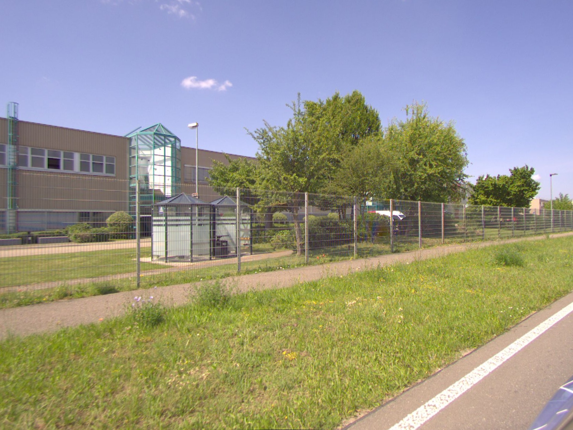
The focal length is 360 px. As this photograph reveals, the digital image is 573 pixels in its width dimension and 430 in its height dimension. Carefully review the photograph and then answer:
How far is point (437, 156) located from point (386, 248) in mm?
8451

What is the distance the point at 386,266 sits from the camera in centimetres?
930

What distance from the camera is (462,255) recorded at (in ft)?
38.2

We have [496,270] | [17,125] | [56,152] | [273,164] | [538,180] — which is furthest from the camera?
[538,180]

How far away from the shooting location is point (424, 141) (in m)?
19.4

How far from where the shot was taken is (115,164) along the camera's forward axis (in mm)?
36688

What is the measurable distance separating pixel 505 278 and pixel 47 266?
14605 millimetres

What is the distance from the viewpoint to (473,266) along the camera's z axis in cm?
1015

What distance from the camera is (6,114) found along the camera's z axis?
30677mm

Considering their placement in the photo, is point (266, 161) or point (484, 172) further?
point (484, 172)

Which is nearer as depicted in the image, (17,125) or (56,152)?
(17,125)

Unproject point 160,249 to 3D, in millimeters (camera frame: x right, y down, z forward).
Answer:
(-5478, 1450, 15434)

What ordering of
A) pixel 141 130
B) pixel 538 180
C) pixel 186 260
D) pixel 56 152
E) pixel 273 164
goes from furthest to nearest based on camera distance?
pixel 538 180 → pixel 141 130 → pixel 56 152 → pixel 186 260 → pixel 273 164

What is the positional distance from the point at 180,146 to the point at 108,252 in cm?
2563

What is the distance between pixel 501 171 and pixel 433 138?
36302 mm

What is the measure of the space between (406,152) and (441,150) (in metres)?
2.14

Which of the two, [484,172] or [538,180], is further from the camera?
[484,172]

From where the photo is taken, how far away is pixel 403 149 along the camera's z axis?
1889 cm

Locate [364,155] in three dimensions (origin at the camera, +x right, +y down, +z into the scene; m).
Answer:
(3.47, -2.53, 15.73)

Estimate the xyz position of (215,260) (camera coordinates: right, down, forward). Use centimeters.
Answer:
(-306, 190, 1542)

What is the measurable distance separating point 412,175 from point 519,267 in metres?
10.1

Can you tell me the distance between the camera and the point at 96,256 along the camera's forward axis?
50.4ft

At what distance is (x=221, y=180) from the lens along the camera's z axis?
75.3 ft
